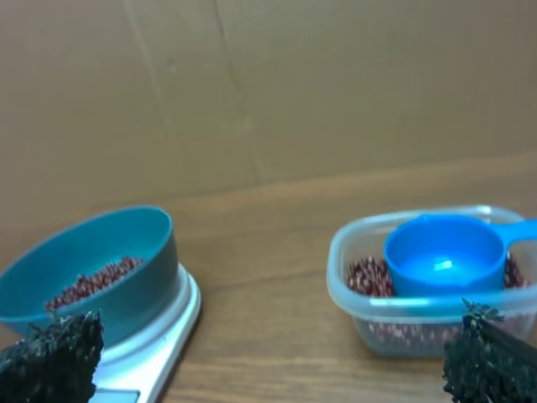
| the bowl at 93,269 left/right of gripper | left |
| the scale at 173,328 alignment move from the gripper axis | left: 10 cm and down: 18 cm |
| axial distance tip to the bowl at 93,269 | 27 cm |
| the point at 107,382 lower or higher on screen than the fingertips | lower |
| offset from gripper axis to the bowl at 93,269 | left: 21 cm and down: 17 cm |
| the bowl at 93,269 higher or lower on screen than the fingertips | higher |
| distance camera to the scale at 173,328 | 34 cm |
